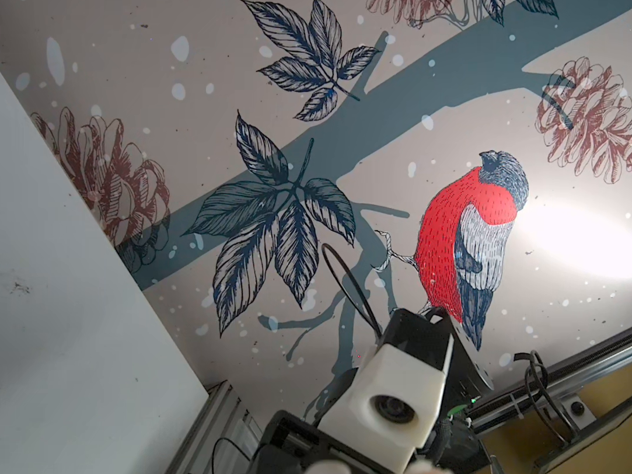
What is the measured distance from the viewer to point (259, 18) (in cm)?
66.1

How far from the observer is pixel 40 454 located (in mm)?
410

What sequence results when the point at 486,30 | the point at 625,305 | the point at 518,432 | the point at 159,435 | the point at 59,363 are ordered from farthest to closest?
the point at 518,432 → the point at 625,305 → the point at 486,30 → the point at 159,435 → the point at 59,363

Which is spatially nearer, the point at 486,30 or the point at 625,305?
the point at 486,30

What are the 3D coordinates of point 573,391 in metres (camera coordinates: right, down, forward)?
(0.485, 0.273, 0.674)

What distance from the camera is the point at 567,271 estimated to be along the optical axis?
67.3cm

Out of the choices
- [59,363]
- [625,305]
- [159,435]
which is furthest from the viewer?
[625,305]

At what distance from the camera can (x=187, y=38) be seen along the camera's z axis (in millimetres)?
678

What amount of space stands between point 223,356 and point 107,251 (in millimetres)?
269

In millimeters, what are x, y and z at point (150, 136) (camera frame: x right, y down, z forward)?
(-273, -155, 711)

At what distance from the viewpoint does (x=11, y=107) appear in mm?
623

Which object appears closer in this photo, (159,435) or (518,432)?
(159,435)

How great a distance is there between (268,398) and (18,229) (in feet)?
1.581

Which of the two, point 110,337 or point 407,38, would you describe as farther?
point 407,38

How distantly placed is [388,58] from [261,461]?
619 millimetres

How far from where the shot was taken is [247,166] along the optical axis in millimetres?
704

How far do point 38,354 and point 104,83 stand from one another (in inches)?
16.95

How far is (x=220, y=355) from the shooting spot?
0.771 meters

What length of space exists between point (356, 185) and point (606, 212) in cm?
44.5

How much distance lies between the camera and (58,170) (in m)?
0.648

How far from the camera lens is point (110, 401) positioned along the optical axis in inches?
20.31

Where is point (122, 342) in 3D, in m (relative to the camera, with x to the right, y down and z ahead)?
(-0.270, 0.142, 0.585)

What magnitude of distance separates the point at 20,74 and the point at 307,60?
47.0cm
